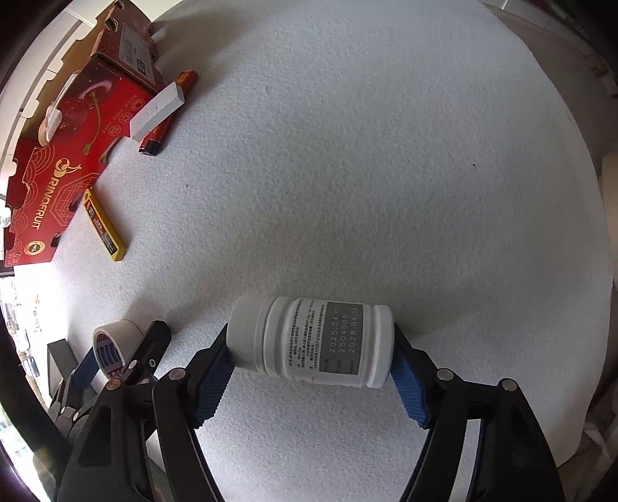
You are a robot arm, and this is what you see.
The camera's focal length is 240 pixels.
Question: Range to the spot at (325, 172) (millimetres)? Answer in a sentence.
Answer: The spot at (325, 172) appears at a camera distance of 123 millimetres.

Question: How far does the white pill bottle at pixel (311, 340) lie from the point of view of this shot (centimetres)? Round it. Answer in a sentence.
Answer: The white pill bottle at pixel (311, 340) has a depth from the camera of 9 centimetres.

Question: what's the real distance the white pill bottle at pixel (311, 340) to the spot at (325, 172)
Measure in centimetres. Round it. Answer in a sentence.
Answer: The distance separating the white pill bottle at pixel (311, 340) and the spot at (325, 172) is roughly 9 centimetres.

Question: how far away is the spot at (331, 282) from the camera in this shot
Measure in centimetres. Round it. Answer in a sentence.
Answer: From the lens, the spot at (331, 282) is about 13 centimetres away.

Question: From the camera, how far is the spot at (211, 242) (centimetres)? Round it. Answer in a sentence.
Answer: Looking through the camera, the spot at (211, 242) is about 14 centimetres away.

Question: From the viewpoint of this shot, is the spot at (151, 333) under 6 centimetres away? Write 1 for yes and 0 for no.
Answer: 0

